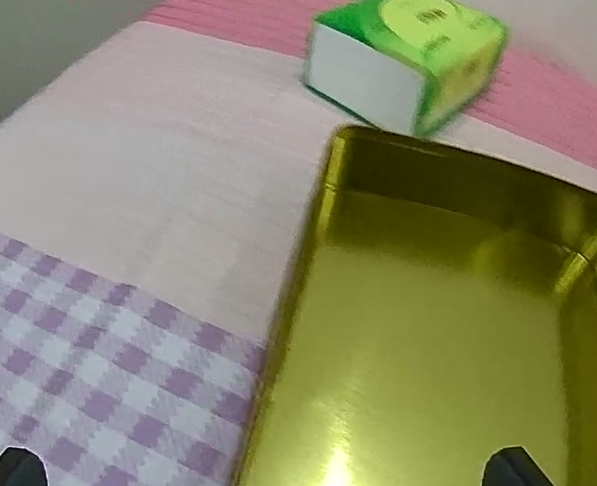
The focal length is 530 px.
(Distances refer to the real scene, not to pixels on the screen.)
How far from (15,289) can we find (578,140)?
413 millimetres

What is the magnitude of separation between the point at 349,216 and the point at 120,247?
126mm

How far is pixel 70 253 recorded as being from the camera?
26.4 centimetres

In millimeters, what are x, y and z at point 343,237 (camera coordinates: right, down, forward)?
(24, -3, 285)

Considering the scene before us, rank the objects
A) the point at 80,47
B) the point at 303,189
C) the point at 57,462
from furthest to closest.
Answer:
the point at 80,47 → the point at 303,189 → the point at 57,462

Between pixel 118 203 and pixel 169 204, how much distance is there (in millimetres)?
30

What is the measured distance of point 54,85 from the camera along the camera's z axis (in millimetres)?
365

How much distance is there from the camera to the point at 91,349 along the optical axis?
228 millimetres

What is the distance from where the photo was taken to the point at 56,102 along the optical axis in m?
0.352

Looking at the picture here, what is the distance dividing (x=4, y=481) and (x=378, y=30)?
0.323 meters

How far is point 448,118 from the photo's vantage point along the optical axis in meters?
0.369

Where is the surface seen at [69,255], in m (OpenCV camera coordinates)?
(-0.121, 0.005, 0.263)

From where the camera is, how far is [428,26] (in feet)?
1.104

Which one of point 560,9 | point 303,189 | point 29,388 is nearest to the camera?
point 29,388

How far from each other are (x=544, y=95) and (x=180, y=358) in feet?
1.248

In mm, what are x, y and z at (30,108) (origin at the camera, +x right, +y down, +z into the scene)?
(-193, -103, 345)

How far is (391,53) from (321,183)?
0.125m

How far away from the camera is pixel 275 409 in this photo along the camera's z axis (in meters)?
0.219

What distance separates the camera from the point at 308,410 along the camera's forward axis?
0.221m

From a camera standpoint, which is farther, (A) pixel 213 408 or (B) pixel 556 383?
(B) pixel 556 383

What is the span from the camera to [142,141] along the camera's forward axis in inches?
12.86

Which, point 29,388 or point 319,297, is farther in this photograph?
point 319,297

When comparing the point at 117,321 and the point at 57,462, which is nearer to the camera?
the point at 57,462
